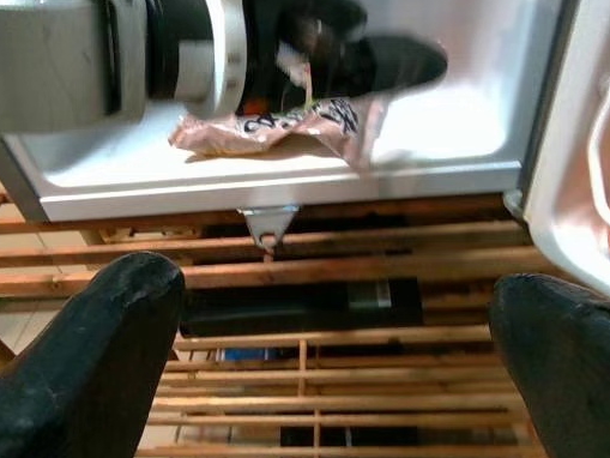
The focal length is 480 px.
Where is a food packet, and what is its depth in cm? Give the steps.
Position in the image: (345, 125)
Opposite edges: (170, 143), (377, 131)
Span in the image = sqrt((377 - 170)^2 + (143 - 131)^2) = 207 px
Real span: about 15.9 cm
Depth = focal length * real span / span in the image = 480 * 15.9 / 207 = 36.9 cm
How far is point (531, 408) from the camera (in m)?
0.089
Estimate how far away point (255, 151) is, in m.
0.364
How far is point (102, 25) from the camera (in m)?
0.175
